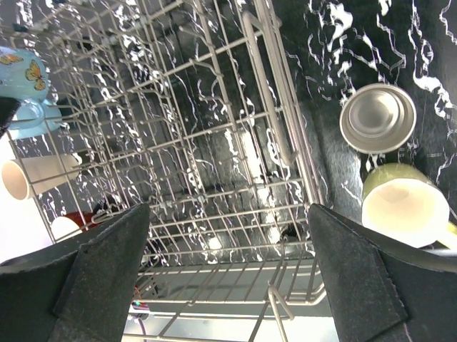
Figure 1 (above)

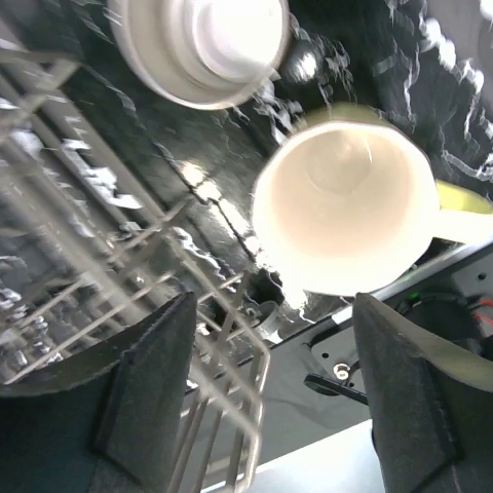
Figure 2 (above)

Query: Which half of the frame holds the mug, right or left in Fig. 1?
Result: left
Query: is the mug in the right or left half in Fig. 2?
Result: right
